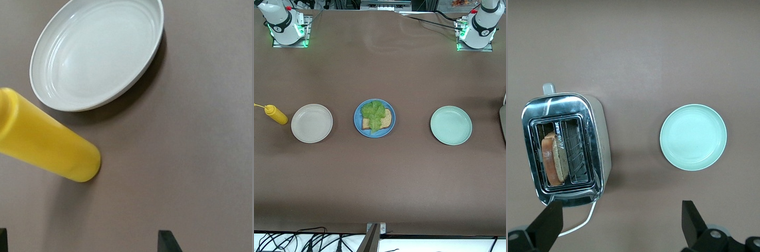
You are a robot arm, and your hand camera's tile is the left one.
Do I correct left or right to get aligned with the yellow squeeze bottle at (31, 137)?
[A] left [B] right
A
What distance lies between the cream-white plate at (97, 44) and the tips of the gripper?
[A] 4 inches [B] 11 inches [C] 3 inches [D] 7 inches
B
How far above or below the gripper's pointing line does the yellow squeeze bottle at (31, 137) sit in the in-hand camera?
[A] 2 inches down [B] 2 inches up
B
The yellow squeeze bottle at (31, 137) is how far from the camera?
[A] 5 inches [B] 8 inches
B
